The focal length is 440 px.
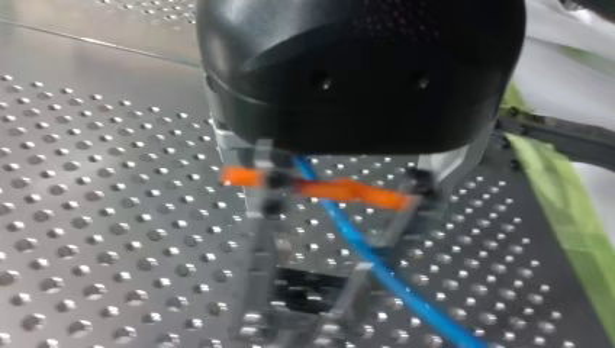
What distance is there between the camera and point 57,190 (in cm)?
25.5

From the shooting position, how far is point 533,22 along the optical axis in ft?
2.244

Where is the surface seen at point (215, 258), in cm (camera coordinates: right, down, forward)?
(-5.5, 4.0, 24.9)

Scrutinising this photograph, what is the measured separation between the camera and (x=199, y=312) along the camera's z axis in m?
0.225

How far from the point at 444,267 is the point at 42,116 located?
0.281m

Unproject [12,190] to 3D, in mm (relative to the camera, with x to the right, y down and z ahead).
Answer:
(-168, 2, 247)

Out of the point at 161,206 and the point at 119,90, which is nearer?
the point at 161,206

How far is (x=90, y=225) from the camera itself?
244 mm

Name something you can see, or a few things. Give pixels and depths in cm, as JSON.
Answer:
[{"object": "orange-tabbed fork clip", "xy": [341, 190], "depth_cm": 7.8}]

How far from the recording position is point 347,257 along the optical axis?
0.273m

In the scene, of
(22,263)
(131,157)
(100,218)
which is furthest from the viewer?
(131,157)

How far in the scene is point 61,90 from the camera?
0.314m

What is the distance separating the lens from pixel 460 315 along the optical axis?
26.3 cm

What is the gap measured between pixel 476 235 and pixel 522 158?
0.410 ft

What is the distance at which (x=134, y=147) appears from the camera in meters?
0.295

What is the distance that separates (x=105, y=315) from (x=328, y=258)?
12.4 cm

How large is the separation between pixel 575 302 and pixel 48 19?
1.494 feet

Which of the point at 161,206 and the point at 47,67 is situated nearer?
the point at 161,206
